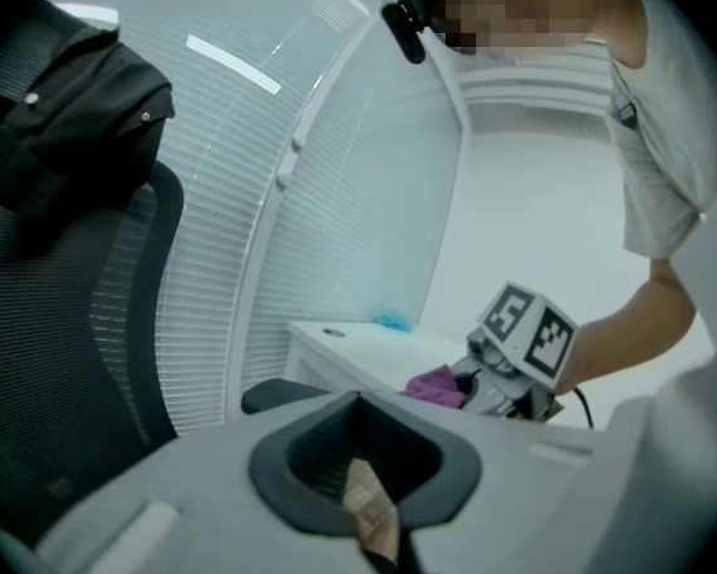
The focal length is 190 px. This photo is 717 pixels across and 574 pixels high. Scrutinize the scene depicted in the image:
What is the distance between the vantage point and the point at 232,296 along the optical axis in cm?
39.5

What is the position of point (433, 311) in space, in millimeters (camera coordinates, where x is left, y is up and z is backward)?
(-529, -171, -1296)

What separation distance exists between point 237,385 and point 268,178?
52.6 cm

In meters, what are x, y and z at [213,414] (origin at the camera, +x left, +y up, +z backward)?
(0.395, -0.347, -0.377)

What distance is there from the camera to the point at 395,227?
836 millimetres

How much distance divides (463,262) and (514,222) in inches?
19.22

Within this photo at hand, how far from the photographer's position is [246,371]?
0.441 m

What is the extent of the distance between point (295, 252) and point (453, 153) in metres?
1.450

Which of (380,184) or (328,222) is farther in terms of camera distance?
(380,184)

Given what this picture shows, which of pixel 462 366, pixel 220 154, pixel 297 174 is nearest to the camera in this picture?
pixel 462 366

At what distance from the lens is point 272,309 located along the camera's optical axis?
483 mm

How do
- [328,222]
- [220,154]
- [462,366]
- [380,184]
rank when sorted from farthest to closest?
[380,184] → [328,222] → [220,154] → [462,366]

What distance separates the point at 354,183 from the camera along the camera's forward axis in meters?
0.607

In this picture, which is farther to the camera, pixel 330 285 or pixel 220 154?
pixel 330 285

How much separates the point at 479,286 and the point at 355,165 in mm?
1087

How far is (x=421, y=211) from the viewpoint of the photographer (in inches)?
39.22

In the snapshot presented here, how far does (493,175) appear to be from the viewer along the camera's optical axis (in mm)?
1265

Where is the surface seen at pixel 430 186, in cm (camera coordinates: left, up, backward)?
(-42.0, 58.7, -101.6)

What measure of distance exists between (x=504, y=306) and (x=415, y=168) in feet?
3.058

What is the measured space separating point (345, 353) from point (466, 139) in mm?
1969

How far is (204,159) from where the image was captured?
287 millimetres

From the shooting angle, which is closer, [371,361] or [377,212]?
[371,361]

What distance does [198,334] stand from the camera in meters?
0.343
